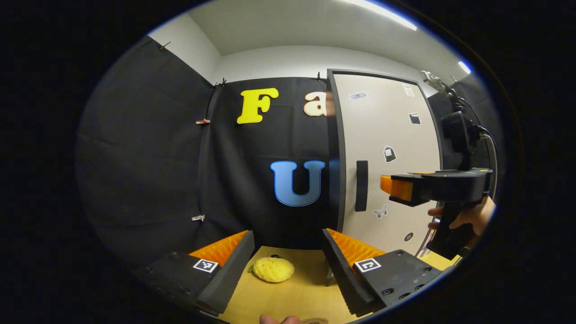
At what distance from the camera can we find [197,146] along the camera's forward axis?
798mm

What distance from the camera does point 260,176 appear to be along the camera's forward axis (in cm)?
83.0

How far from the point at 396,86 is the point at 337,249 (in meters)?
0.553

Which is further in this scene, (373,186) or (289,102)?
(289,102)

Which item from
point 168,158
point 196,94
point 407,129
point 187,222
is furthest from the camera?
point 196,94

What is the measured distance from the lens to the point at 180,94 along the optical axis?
1.908ft

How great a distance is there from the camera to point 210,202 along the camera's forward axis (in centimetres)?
81.4

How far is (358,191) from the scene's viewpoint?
0.317m

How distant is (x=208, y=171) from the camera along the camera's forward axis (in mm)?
826

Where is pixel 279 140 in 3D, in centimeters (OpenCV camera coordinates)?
(-4.3, -15.9, 84.0)

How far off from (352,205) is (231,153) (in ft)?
2.477

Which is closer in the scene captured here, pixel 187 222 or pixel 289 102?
pixel 187 222

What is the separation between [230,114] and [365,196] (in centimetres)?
94.1

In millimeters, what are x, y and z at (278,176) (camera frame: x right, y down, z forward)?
(-47, 80, 818)

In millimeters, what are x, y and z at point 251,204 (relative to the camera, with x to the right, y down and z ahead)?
(-216, 278, 825)

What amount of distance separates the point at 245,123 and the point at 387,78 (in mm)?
830

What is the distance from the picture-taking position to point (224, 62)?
0.994 m

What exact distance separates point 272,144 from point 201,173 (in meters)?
0.500

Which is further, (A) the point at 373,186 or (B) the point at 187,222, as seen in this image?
(B) the point at 187,222

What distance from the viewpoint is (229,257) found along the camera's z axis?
0.274 ft

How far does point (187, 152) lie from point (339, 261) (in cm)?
90.3

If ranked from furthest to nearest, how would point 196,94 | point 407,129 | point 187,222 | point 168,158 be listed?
point 196,94 → point 187,222 → point 168,158 → point 407,129

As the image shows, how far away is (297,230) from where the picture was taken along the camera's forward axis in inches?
30.98
